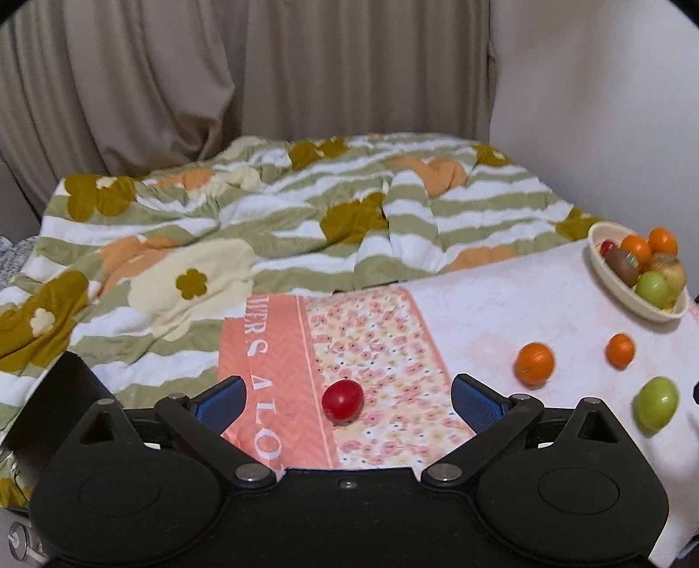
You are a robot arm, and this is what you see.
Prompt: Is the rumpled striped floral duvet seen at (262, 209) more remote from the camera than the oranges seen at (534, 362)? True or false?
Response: true

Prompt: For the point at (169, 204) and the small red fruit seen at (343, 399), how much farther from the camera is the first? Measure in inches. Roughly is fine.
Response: 20

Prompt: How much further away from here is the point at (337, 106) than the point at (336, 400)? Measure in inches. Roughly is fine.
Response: 38

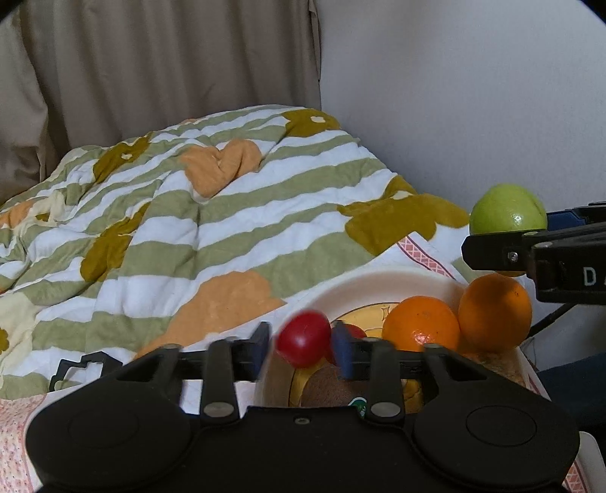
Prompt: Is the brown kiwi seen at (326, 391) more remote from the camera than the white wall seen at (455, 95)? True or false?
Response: false

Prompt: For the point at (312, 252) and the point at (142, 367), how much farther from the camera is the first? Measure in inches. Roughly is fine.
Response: 14

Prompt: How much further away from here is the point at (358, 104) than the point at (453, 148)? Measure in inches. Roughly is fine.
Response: 10

